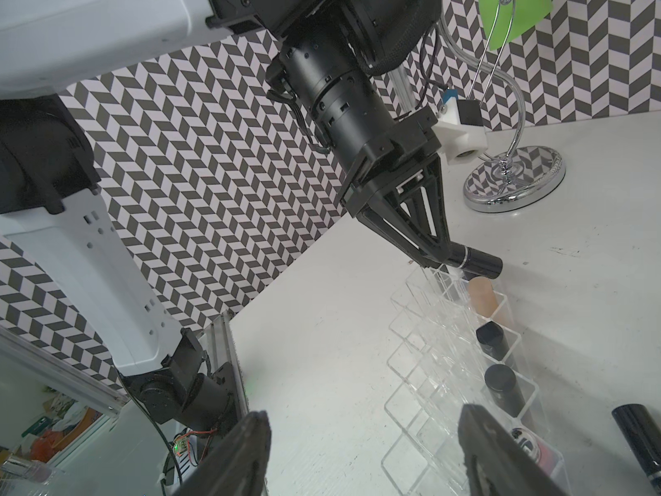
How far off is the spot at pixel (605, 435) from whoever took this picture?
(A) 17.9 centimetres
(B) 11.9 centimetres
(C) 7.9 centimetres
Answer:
A
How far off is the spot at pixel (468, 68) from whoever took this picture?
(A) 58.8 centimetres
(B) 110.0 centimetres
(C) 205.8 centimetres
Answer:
A
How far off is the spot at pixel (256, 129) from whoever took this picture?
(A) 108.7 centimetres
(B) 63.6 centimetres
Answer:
B
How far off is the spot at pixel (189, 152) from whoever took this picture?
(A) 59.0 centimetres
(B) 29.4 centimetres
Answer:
A
